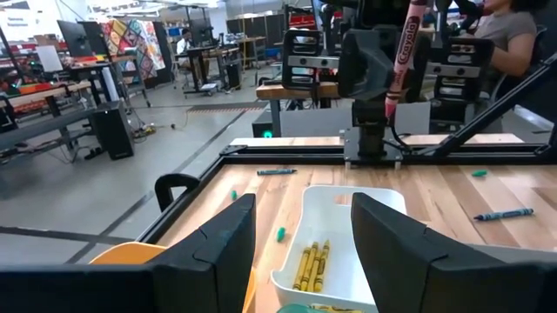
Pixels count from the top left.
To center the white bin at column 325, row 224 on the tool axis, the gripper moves 5.9 cm to the right and 18.9 cm down.
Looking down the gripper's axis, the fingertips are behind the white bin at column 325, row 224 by 27.9 cm.
